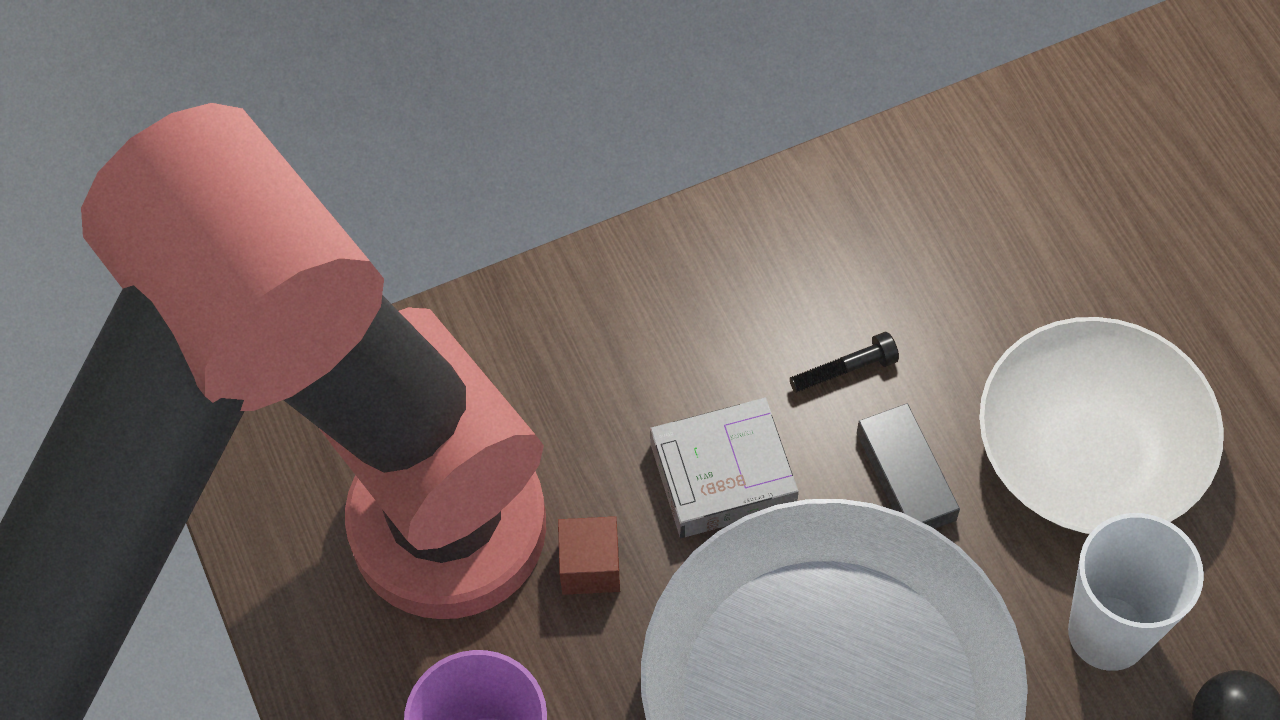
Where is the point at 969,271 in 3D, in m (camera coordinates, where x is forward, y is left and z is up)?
(1.506, -0.233, 0.063)

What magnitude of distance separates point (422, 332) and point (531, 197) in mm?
1363

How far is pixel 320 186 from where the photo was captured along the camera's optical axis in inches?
103.57

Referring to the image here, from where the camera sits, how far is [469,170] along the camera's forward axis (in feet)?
8.654

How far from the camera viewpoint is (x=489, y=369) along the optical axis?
147.7 cm

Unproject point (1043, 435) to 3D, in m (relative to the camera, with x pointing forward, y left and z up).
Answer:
(1.443, -0.273, -0.051)

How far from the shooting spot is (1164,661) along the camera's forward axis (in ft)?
4.504

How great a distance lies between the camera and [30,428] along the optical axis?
248.6 cm

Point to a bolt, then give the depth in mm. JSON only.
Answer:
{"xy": [849, 362], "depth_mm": 1456}

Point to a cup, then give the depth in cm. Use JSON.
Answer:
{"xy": [1132, 587], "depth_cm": 137.0}

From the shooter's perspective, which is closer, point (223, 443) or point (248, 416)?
point (223, 443)

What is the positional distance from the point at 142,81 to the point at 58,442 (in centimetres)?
180.2

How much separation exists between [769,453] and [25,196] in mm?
1504

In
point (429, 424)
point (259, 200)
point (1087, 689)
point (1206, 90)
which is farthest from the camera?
point (1206, 90)

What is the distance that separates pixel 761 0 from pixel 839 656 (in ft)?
4.997

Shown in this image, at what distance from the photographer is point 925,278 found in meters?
1.504

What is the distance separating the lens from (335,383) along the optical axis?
108.6 cm

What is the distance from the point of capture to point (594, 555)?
4.500 feet

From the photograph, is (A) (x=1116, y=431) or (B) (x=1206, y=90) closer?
(A) (x=1116, y=431)
